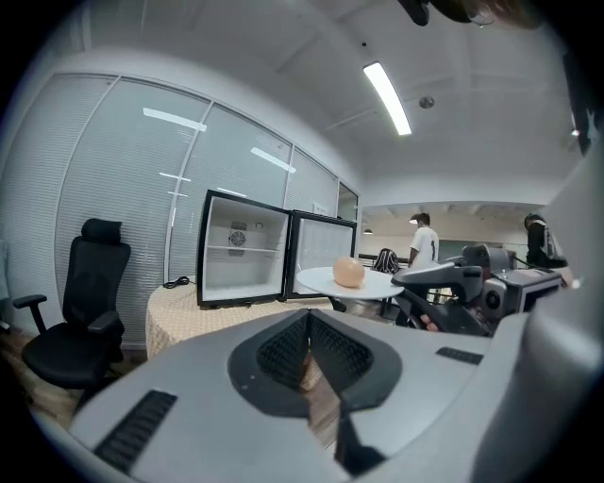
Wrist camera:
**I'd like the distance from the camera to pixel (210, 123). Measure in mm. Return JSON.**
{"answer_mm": 991}

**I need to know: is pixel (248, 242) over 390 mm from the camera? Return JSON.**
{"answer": true}

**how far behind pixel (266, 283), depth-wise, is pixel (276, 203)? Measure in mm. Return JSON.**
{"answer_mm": 768}

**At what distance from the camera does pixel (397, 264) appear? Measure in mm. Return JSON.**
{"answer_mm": 2028}

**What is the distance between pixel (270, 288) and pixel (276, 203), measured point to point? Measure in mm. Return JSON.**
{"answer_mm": 1089}

